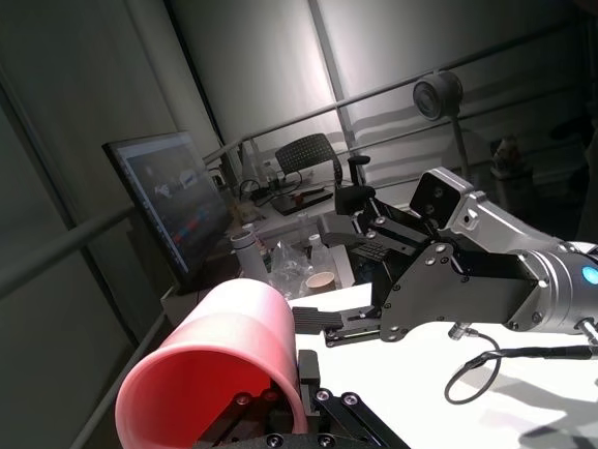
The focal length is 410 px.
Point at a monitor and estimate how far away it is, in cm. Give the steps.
Position in the image: (161, 170)
Endpoints: (143, 137), (208, 251)
Size in the image = √((208 − 143)² + (251 − 137)²) = 131 px
True size ≈ 37.4 cm
Depth = focal length × true size / size in the image = 410 × 37.4 / 131 = 117.1 cm
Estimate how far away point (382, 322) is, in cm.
26.6
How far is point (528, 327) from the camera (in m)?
0.268
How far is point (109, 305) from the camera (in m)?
1.335
